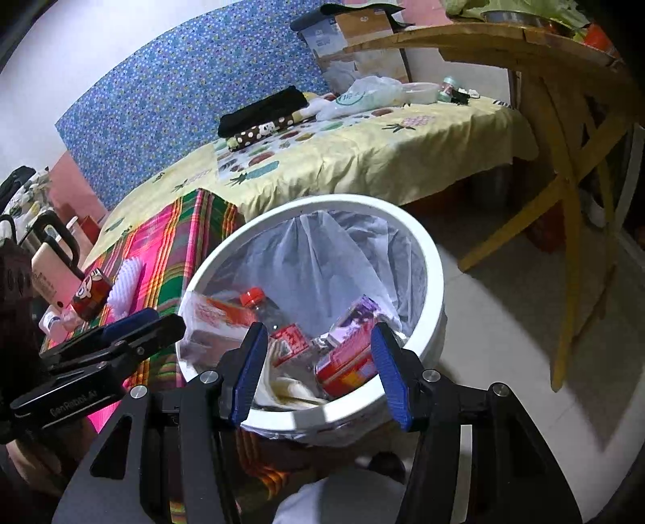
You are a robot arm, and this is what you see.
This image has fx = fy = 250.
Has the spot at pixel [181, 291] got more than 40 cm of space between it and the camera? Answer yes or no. No
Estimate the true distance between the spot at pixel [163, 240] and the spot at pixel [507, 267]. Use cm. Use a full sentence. The estimated distance from the spot at pixel [507, 267] to the spot at pixel [163, 240] is 95.9 cm.
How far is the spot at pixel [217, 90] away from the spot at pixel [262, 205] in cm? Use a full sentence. The distance from the spot at pixel [217, 90] to the spot at pixel [262, 205] is 104.6 cm.
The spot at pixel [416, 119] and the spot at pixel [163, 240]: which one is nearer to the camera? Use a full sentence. Out of the spot at pixel [416, 119] and the spot at pixel [163, 240], closest to the camera is the spot at pixel [163, 240].
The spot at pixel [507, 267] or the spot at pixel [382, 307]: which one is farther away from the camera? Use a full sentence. Comparing the spot at pixel [382, 307] and the spot at pixel [507, 267], the more distant object is the spot at pixel [507, 267].
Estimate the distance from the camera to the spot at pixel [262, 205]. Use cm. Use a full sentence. The camera sees the spot at pixel [262, 205] at a depth of 55.9 cm.
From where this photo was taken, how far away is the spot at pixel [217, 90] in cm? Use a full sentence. The spot at pixel [217, 90] lies at roughly 103.8 cm from the camera.
